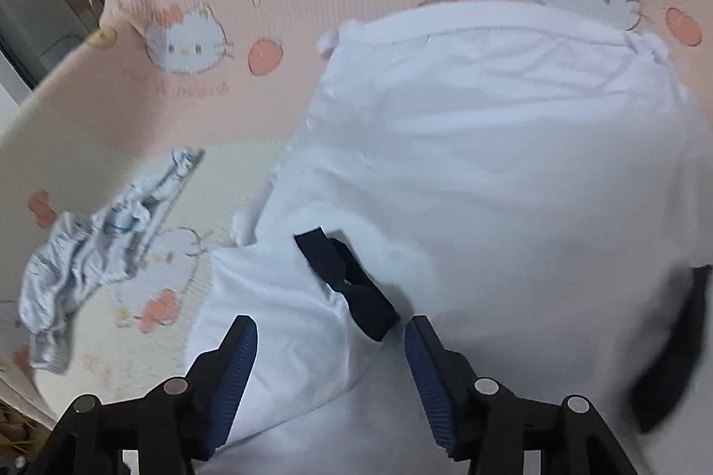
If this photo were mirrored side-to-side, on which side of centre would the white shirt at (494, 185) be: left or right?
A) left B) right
A)

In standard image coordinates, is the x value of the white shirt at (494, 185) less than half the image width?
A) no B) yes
A)

